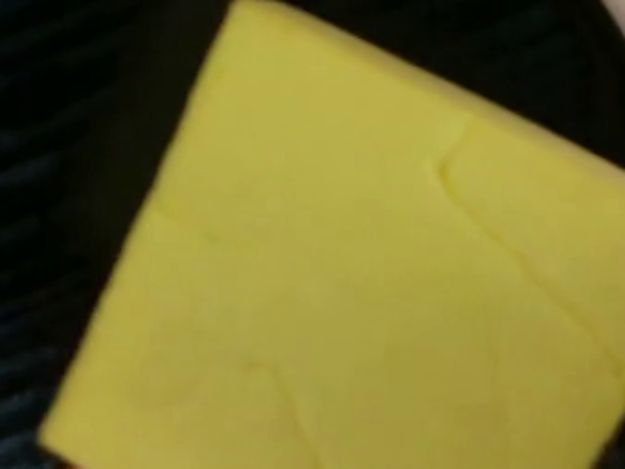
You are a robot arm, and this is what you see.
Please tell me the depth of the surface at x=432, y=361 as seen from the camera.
About 96 mm.

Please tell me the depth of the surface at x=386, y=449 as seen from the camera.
About 97 mm.

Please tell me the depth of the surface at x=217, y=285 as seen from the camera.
About 97 mm.

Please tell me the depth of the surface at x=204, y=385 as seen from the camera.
About 98 mm.

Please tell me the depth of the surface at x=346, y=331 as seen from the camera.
About 96 mm.

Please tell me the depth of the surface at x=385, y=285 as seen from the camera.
About 95 mm.

